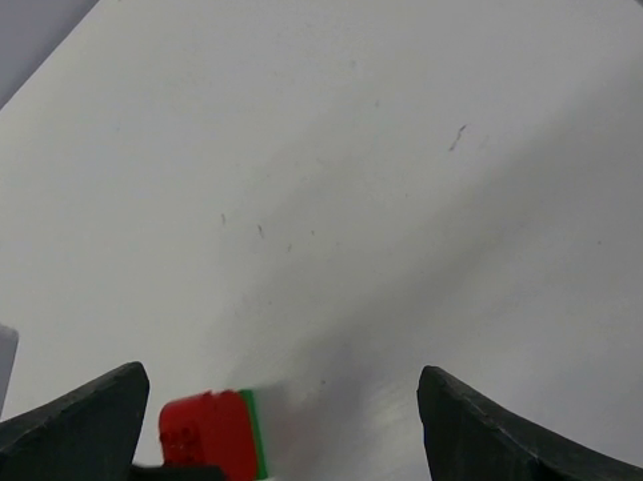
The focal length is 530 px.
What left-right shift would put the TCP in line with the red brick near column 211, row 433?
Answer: Left by 4.8 centimetres.
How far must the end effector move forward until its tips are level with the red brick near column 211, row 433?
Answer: 6.4 centimetres.
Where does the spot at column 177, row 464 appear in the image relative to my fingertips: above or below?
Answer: Below.
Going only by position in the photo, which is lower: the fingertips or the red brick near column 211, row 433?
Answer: The red brick near column 211, row 433.
